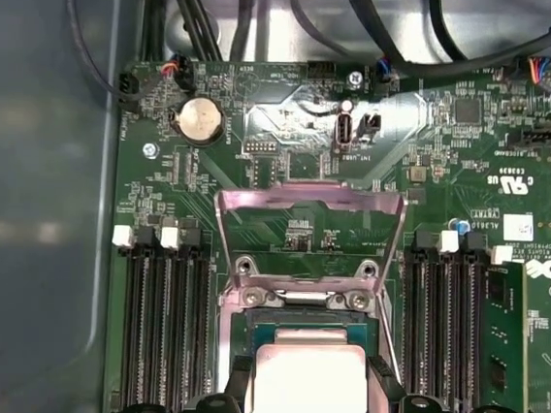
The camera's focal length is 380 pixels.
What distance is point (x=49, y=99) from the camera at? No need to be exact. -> About 14 cm.
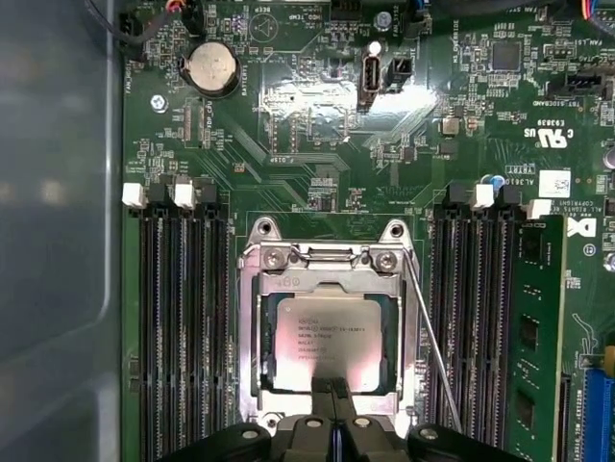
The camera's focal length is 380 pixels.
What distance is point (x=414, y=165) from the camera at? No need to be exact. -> About 16 cm.
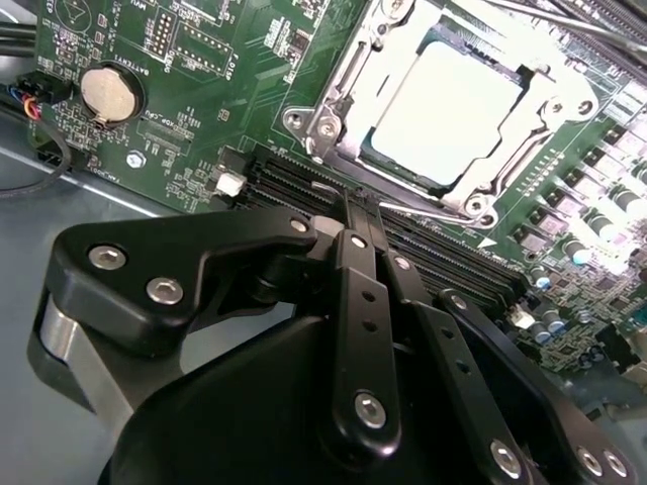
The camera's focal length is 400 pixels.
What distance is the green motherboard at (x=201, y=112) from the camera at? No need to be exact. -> About 16 cm.
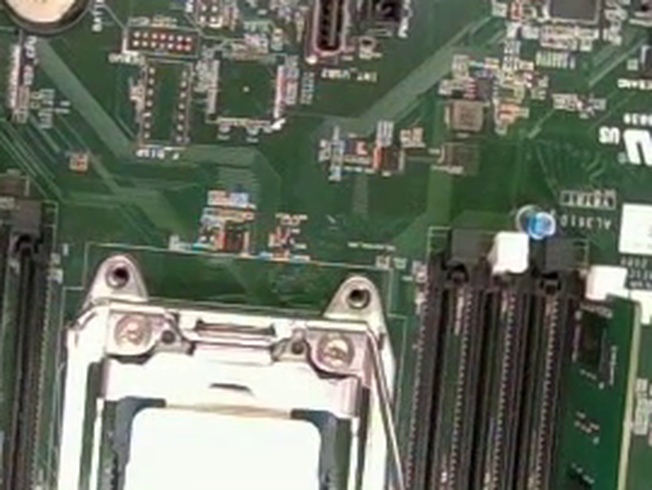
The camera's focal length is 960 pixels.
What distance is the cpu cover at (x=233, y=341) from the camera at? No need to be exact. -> About 22 cm.
